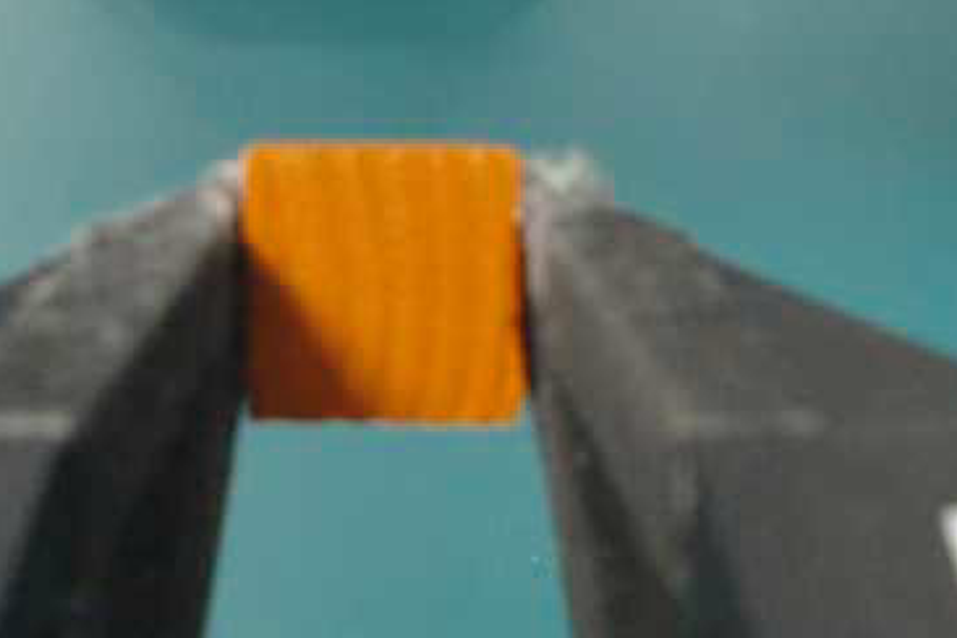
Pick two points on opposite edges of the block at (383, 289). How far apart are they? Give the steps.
Real size ≈ 2.4 cm
Opposite edges: (383, 142), (383, 422)
Size in the image = 422 - 142 = 280 px
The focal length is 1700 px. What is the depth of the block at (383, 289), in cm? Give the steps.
Distance = focal length × real size / size in the image = 1700 × 2.4 / 280 = 14.6 cm
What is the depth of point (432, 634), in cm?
27.7
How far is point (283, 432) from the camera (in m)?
0.291
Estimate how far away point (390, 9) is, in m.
0.334
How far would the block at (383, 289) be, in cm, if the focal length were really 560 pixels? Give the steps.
Distance = focal length × real size / size in the image = 560 × 2.4 / 280 = 4.8 cm
